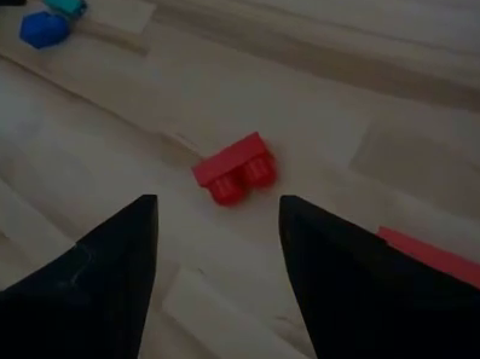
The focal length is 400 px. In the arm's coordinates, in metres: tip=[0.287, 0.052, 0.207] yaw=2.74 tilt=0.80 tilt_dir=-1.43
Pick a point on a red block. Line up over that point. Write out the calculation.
Red block: at (238, 169)
Where the gripper would land: (338, 245)
Gap right in the image ≈ -0.067 m
Gap up in the image ≈ 0.061 m
Image right, in the arm's axes = (cos(yaw), sin(yaw)) = (cos(2.74), sin(2.74)) = (-0.920, 0.391)
Image up, in the arm's axes = (-sin(yaw), cos(yaw)) = (-0.391, -0.920)
Move = gap right × image right + gap up × image up = -0.067 × (-0.920, 0.391) + 0.061 × (-0.391, -0.920) = (0.038, -0.082) m
New position = tip + move = (0.287, 0.052) + (0.038, -0.082) = (0.325, -0.030) m
Distance to move = √(0.038² + (-0.082)²) = 0.090 m
Lined up to begin with (within 0.02 m)? 0.090 ≥ 0.02, so no
